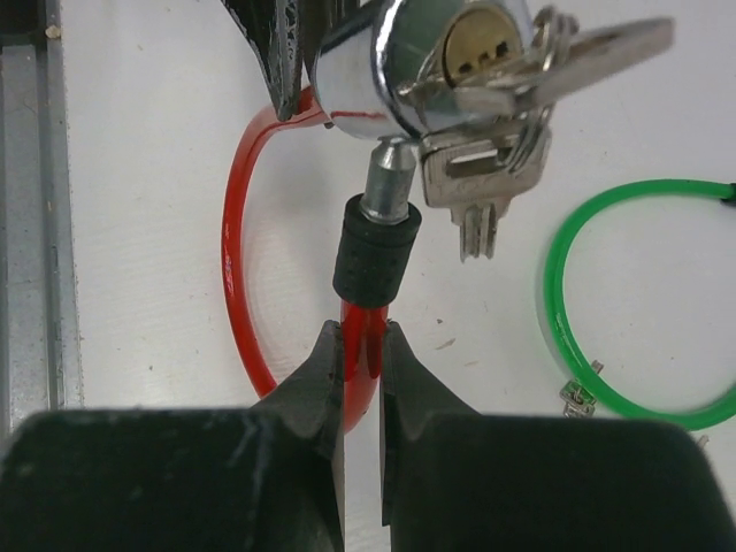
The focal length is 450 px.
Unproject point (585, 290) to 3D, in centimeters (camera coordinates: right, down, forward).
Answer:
(16.2, 0.8, 33.4)

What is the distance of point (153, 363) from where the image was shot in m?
0.279

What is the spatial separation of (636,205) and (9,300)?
18.04 inches

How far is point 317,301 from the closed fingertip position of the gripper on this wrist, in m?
0.158

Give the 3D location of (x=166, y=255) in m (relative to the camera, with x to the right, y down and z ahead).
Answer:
(-0.136, -0.016, 0.298)

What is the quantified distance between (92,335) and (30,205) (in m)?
0.103

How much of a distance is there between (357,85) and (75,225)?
0.952ft

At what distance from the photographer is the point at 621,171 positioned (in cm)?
36.8

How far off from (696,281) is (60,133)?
0.489 meters

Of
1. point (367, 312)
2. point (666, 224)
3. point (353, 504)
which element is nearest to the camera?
point (367, 312)

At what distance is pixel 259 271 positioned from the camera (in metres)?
0.304

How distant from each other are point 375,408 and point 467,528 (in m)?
0.262

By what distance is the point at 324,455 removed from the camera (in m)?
0.070

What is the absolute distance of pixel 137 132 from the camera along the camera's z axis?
1.044 feet

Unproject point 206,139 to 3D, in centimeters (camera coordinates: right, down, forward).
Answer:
(-11.9, -10.2, 32.4)

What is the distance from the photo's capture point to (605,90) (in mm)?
390

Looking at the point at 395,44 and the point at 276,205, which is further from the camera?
the point at 276,205

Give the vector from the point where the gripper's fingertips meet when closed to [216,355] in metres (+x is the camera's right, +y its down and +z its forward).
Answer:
(-0.096, 0.031, 0.136)

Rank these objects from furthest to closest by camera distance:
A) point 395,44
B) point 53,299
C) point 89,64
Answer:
point 89,64 → point 53,299 → point 395,44

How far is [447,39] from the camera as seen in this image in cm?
6.5

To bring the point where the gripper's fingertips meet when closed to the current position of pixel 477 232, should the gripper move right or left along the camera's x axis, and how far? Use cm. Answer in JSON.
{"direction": "right", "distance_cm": 2.1}

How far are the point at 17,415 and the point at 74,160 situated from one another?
0.554ft

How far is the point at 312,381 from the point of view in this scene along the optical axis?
9.4 centimetres

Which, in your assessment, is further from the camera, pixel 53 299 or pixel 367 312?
pixel 53 299

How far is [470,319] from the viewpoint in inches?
12.44

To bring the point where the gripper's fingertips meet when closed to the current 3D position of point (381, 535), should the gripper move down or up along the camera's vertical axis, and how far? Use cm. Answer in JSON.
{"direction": "down", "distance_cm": 13.8}

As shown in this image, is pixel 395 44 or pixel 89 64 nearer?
pixel 395 44
